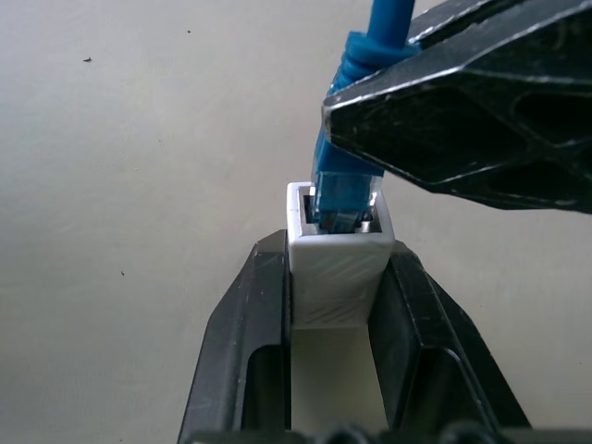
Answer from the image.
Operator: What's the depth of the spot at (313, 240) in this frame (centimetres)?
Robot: It's 7.0 cm away.
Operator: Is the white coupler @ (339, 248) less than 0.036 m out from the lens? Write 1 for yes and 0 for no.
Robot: 0
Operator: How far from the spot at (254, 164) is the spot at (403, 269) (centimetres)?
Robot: Best guess: 6.2 cm.
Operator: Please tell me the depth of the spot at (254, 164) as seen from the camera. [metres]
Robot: 0.117 m from the camera.
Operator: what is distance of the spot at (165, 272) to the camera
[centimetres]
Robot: It's 9.7 cm away.
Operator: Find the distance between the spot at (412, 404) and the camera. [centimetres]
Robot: About 6.5 cm from the camera.
